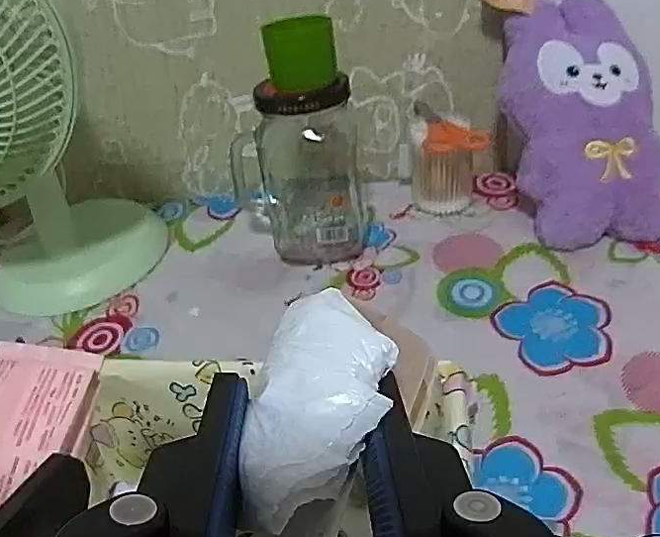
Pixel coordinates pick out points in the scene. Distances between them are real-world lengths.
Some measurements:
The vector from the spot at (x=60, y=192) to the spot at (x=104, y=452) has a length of 11.1 inches.
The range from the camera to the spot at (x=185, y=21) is 20.2 inches.
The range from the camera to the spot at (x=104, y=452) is 11.4 inches.
